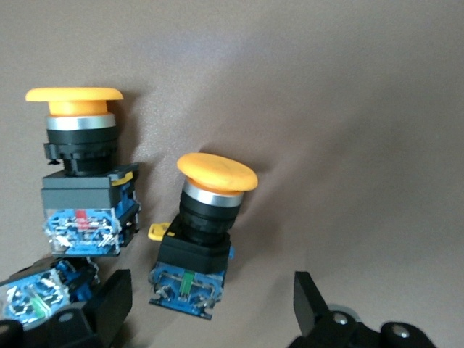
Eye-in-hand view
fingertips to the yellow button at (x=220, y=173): 7.3 cm
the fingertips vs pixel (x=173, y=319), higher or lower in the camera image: higher
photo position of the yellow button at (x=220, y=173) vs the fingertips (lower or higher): higher
